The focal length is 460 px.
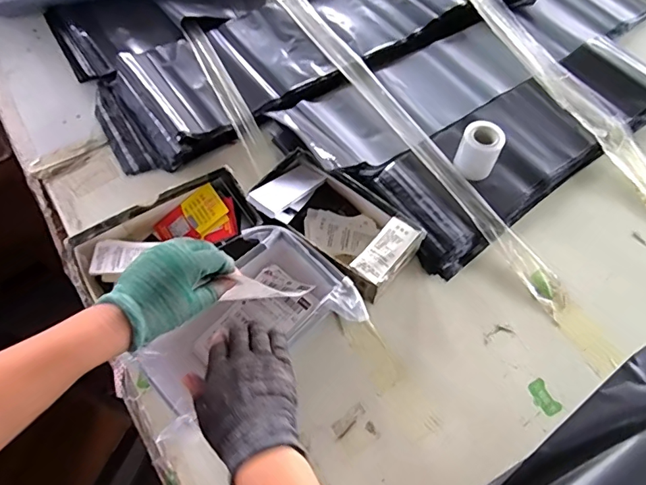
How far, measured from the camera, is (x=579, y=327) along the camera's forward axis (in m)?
0.55

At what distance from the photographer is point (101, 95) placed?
72.7 cm

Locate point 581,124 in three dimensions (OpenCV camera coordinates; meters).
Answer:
(0.384, -0.176, 0.663)

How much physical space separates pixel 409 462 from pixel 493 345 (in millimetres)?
171

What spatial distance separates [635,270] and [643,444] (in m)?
0.23

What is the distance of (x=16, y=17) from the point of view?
0.80 meters

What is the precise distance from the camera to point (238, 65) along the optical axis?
2.410 ft

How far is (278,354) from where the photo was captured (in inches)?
17.22

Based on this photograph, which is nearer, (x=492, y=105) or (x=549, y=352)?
(x=549, y=352)

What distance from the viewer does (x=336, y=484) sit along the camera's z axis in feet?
1.58

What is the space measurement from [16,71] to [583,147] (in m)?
0.89

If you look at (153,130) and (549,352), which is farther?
(153,130)

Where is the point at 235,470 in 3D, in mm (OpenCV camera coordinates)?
(-65, 170, 342)

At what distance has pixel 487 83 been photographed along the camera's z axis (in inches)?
28.37

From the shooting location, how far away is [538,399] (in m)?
0.52

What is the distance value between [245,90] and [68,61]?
1.024ft

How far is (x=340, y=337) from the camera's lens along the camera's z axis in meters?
0.55

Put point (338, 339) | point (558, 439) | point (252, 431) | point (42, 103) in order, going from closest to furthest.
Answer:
point (252, 431), point (558, 439), point (338, 339), point (42, 103)

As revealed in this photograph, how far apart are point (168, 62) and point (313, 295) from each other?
44.8 cm

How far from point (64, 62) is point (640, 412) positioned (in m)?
0.94

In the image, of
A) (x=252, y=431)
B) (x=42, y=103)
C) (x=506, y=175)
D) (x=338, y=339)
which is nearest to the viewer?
(x=252, y=431)

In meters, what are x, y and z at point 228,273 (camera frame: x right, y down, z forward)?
(-0.094, 0.031, 0.460)
